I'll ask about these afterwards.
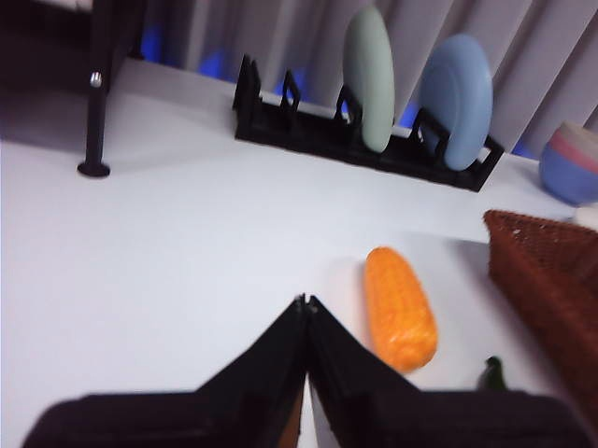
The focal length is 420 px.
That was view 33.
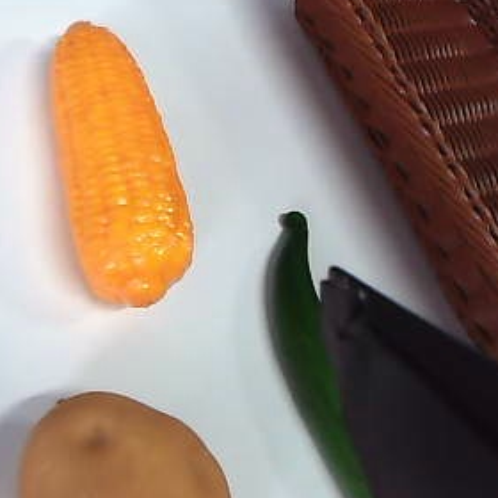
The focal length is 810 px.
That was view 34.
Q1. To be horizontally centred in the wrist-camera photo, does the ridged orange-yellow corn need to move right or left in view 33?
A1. left

